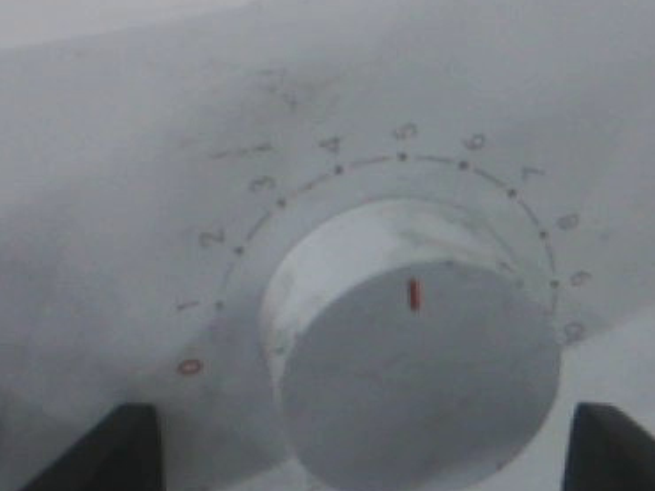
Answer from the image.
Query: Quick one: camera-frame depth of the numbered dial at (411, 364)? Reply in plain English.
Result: The range from the camera to the numbered dial at (411, 364) is 0.107 m.
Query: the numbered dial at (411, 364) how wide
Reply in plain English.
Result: To fit around the numbered dial at (411, 364), the fingers should spread 0.035 m.
